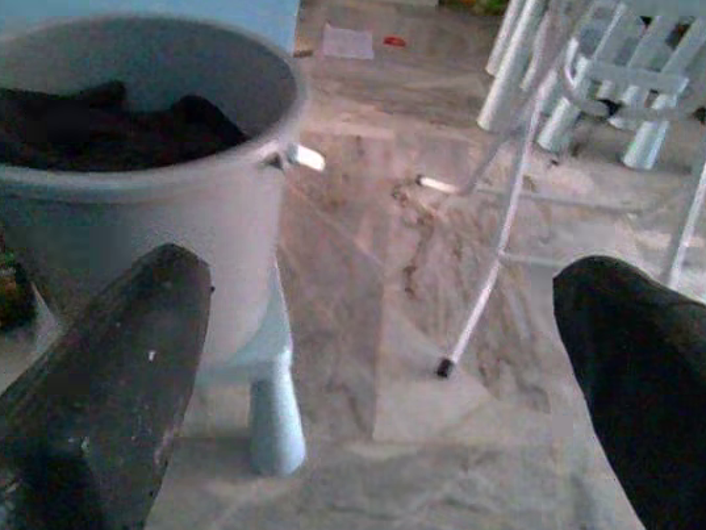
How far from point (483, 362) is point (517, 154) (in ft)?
1.369

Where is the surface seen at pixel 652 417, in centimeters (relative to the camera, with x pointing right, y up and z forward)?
(4.1, -2.1, 7.4)

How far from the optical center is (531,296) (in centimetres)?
122.7

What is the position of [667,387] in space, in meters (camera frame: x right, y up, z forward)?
(0.042, -0.016, 0.071)

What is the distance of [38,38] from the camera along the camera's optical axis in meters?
0.544

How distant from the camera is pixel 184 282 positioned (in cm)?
9.0

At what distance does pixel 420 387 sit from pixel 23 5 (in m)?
0.851

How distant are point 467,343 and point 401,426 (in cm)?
24.6

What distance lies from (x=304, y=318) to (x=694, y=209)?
0.815 meters

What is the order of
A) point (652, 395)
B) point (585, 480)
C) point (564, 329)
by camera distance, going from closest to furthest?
point (652, 395) → point (564, 329) → point (585, 480)

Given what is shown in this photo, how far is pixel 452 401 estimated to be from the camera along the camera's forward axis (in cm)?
100.3

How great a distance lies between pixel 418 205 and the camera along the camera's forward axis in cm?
141.6

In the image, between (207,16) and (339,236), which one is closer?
(207,16)

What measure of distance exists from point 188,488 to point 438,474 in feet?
1.335

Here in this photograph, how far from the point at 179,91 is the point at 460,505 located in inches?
29.65

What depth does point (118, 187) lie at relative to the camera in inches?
14.53

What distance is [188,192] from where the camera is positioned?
1.294 feet

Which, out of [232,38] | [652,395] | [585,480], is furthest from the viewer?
[585,480]

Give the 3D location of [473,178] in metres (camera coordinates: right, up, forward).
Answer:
(0.273, 0.196, 1.189)

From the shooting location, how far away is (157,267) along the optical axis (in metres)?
0.086

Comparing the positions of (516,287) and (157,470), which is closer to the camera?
(157,470)

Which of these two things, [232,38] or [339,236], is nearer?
[232,38]

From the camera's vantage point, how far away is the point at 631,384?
79 millimetres
